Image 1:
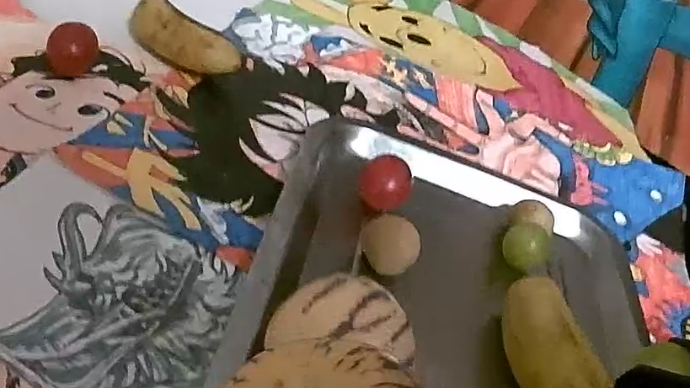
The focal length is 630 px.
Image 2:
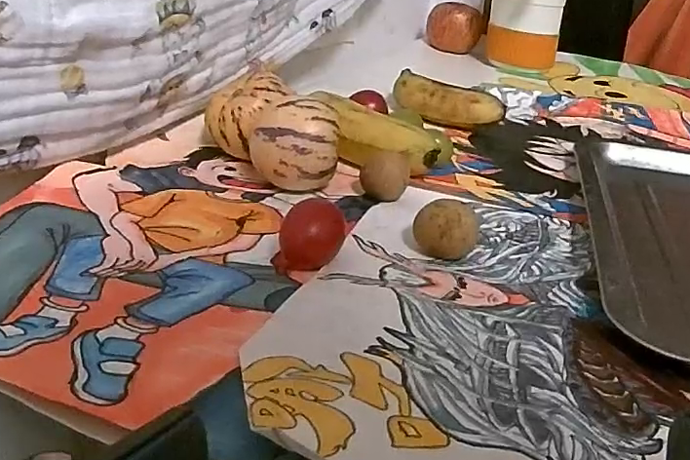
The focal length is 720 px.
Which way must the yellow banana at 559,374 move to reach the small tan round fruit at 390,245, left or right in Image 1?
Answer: left
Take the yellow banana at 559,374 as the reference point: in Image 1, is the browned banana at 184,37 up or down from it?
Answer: up
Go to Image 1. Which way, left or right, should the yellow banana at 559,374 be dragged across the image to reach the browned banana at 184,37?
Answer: left
